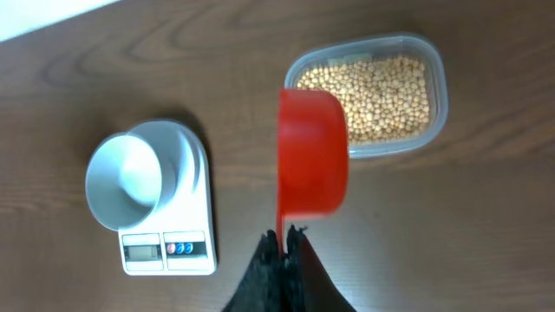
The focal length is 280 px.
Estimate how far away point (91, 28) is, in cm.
50.4
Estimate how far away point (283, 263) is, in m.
0.077
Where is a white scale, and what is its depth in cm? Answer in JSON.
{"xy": [166, 245], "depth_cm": 39.7}
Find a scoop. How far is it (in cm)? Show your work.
Pixel: (313, 147)
Endpoints: (277, 170), (346, 171)
Size in pixels = √((346 − 277)² + (171 − 170)²) = 69 px
Actual size ≈ 2.6 cm
Depth = focal length × actual size / size in pixels = 280 × 2.6 / 69 = 10.6 cm
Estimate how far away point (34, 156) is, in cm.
51.6
